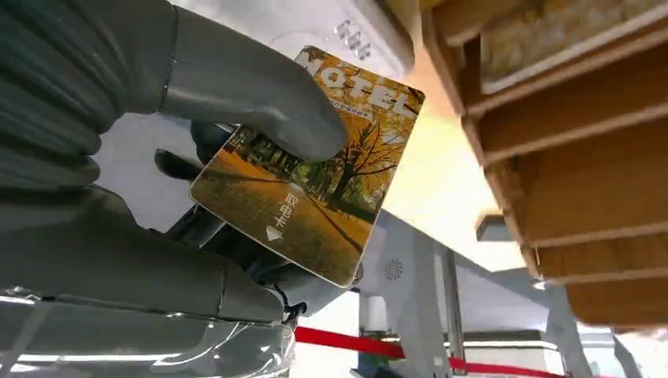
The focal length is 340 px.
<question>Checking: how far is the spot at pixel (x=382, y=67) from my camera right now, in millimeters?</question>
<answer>164</answer>
